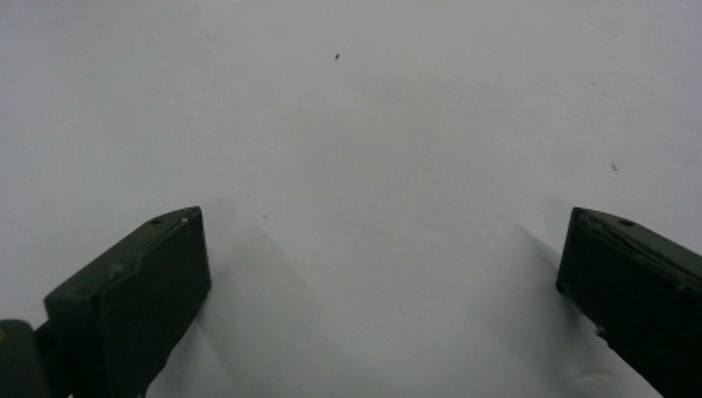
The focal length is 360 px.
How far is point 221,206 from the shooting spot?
4.17 inches

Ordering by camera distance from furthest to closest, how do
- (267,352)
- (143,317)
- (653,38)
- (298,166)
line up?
(653,38) → (298,166) → (267,352) → (143,317)

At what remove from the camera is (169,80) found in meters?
0.129

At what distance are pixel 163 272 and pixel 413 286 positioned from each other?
0.196 ft

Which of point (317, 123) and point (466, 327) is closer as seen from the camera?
point (466, 327)

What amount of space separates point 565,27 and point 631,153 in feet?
0.194

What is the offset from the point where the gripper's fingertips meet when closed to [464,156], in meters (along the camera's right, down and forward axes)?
(0.027, -0.020, 0.001)

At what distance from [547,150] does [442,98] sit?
0.038 m

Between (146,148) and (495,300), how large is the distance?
114 millimetres

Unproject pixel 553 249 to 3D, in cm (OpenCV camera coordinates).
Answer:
(5.7, 1.4, 10.0)

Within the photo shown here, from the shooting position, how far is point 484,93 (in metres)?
0.125

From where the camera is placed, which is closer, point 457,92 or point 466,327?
point 466,327

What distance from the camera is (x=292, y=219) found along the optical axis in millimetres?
104

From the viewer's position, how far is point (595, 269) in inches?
2.87

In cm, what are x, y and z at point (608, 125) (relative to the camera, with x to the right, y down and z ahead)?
(8.6, -2.4, 11.9)

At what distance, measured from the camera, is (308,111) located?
0.399 feet

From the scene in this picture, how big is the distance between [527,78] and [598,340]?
0.287ft

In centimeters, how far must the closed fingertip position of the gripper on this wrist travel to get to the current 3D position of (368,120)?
3.3

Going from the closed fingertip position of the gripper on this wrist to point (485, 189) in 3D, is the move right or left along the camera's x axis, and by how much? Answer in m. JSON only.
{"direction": "right", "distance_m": 0.032}

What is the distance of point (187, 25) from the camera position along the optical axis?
141 mm

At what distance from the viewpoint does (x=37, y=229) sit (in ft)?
0.338

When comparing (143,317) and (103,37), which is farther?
(103,37)

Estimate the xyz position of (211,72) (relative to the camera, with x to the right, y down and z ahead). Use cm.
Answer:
(-5.1, -4.6, 13.0)

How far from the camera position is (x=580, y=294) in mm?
78

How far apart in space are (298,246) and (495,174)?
63 millimetres

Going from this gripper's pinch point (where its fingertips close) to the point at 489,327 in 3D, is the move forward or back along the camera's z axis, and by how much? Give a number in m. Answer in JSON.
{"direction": "back", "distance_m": 0.022}

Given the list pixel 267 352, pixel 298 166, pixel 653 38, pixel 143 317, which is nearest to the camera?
pixel 143 317
